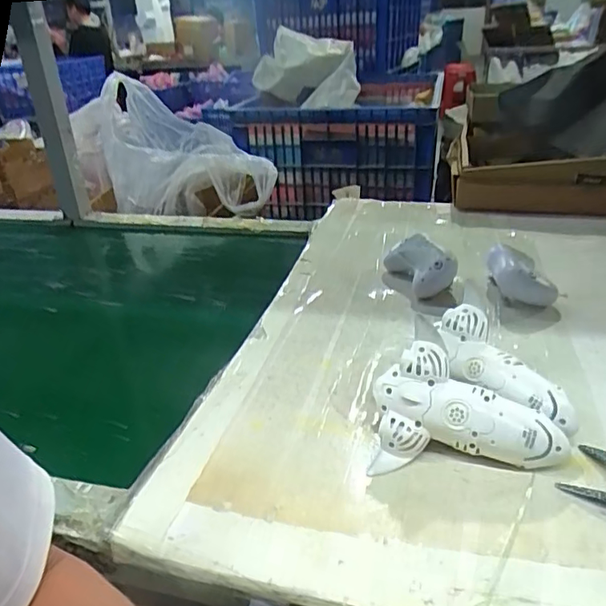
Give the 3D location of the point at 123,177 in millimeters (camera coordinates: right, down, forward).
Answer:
(-413, -288, 1233)

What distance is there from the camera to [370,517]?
0.406m

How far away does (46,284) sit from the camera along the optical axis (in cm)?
85.9

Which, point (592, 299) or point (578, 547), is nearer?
point (578, 547)

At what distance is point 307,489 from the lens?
1.423ft

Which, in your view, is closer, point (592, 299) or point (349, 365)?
point (349, 365)

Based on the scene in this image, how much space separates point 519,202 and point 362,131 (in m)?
0.815

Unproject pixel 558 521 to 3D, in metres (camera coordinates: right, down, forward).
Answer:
(0.188, 0.161, 0.396)

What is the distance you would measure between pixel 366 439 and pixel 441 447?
65mm

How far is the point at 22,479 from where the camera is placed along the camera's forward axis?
0.323m

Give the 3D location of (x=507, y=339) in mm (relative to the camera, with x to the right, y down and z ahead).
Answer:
(239, 43, 630)

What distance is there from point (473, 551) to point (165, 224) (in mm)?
863

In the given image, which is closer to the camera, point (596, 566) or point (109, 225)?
point (596, 566)

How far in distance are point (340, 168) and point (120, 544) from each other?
1386 mm

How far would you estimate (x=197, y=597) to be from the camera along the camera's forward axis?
0.409 metres

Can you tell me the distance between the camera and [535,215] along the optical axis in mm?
948

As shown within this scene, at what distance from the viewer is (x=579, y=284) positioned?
0.725 meters

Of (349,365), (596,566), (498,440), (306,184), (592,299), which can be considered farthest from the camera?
(306,184)

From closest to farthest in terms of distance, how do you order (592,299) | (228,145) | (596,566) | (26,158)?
(596,566) < (592,299) < (228,145) < (26,158)

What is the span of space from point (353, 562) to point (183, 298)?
51.1 centimetres

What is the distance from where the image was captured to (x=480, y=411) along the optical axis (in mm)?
431

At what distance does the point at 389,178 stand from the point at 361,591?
143.1cm

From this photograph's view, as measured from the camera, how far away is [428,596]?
0.349 m
